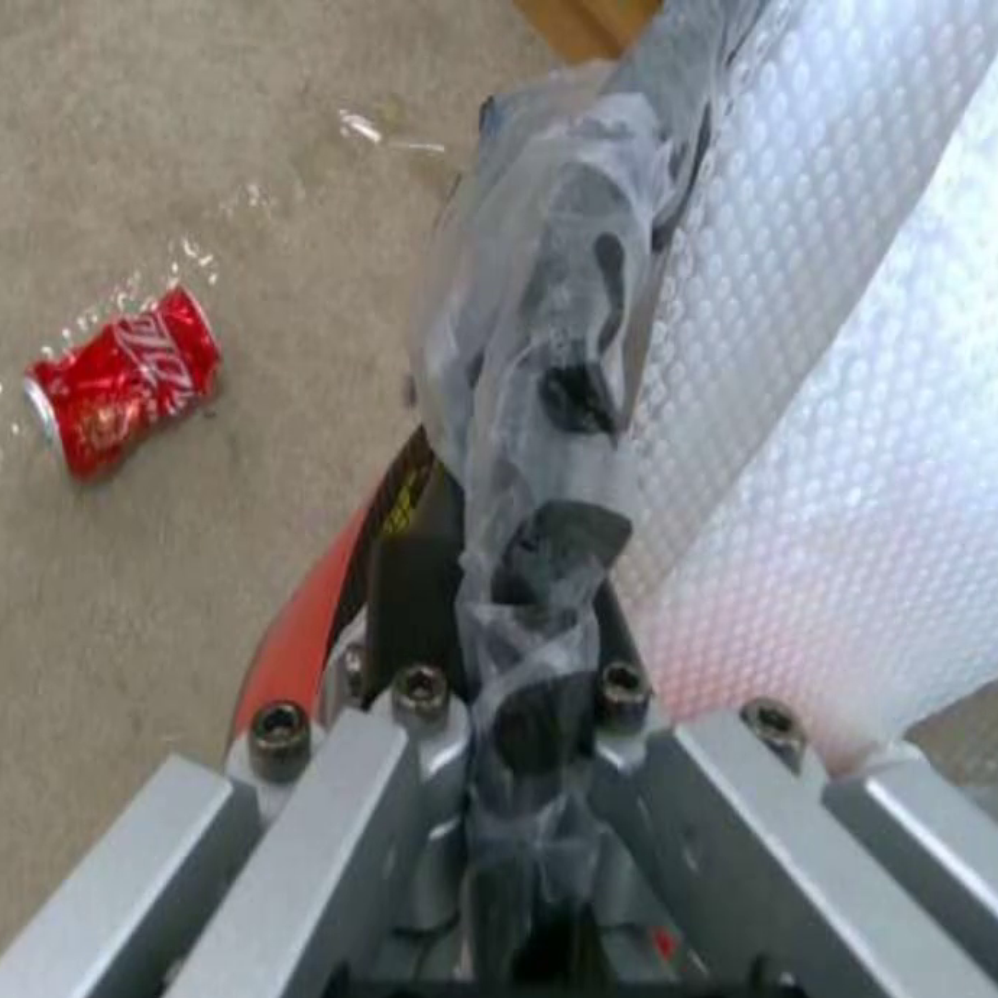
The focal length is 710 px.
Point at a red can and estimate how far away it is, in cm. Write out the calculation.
Location: (123, 378)
Edge pixels: (49, 429), (212, 339)
Span in the image = √((212 - 49)² + (429 - 339)²) = 186 px
Actual span ≈ 11.8 cm
Depth = focal length · actual span / span in the image = 710 · 11.8 / 186 = 45.0 cm
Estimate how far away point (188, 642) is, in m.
0.480
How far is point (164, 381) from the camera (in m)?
0.504
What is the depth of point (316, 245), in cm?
61.3
